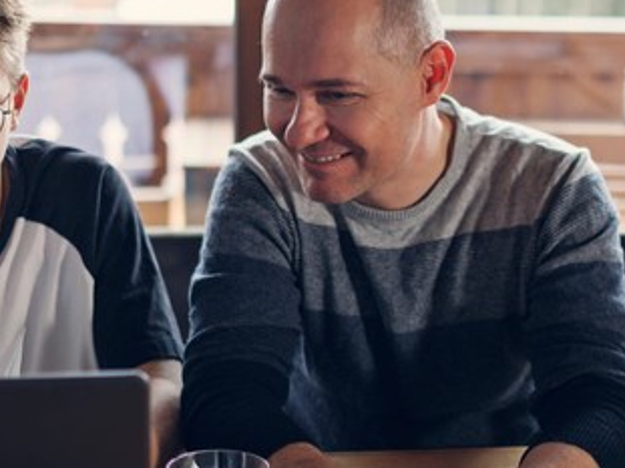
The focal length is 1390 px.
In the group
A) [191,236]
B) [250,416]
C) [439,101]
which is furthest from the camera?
[191,236]

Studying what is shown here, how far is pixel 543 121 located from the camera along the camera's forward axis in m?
2.62

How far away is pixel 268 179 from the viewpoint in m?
1.74

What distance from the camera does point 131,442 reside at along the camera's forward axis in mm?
1119

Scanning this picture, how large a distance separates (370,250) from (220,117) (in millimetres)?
780

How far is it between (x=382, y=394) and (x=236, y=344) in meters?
0.29

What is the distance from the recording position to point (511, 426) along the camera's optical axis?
185cm

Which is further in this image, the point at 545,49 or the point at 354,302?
the point at 545,49

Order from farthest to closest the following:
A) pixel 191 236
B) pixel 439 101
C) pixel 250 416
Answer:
pixel 191 236 > pixel 439 101 > pixel 250 416

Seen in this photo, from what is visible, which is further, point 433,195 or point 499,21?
point 499,21

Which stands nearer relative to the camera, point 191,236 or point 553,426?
point 553,426

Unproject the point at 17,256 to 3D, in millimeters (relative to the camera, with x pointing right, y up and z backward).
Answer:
(-367, -27, -1752)

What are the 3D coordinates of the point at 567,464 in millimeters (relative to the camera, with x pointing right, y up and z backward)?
(265, -240, -1434)

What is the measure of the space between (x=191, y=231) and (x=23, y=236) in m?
0.48

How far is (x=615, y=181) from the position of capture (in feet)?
8.72

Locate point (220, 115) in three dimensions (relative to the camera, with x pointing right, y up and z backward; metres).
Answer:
(-0.16, 0.21, -2.45)

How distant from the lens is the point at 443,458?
157 cm

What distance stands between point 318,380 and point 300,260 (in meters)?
0.19

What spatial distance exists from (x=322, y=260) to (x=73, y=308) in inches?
12.6

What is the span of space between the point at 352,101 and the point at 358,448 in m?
0.51

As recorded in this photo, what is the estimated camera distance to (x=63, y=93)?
97.6 inches

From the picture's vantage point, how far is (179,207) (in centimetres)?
255

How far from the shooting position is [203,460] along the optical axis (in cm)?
137
